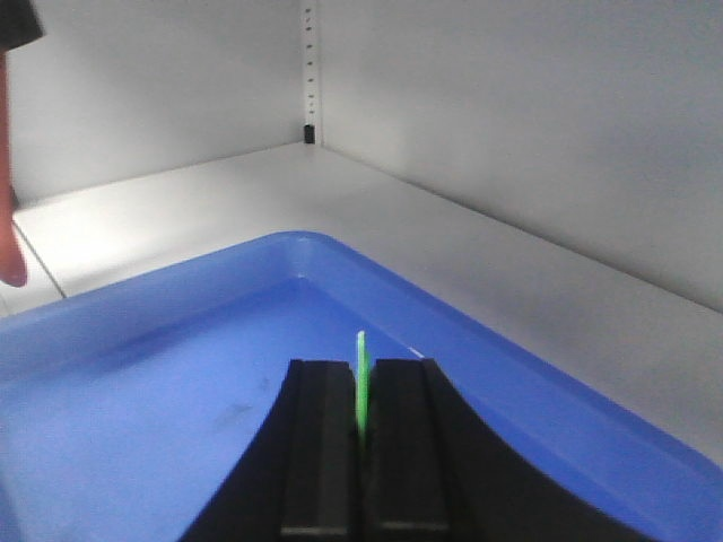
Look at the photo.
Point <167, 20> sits 56.4 cm from the camera.
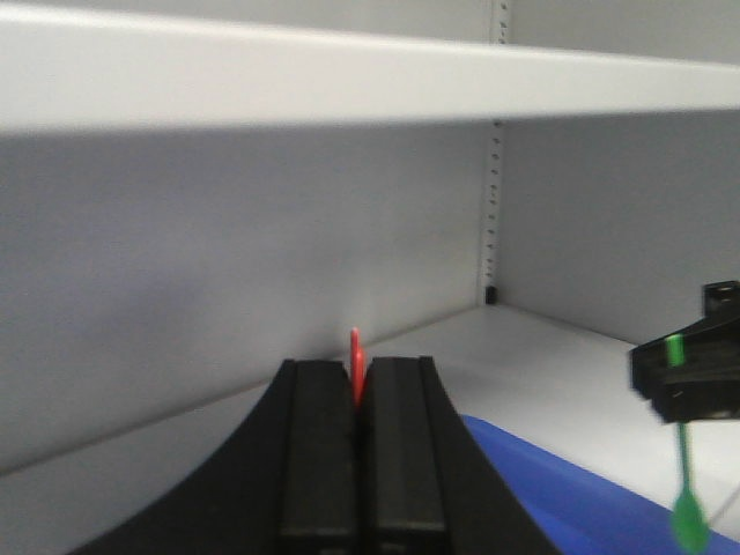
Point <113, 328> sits 46.0 cm from the camera.
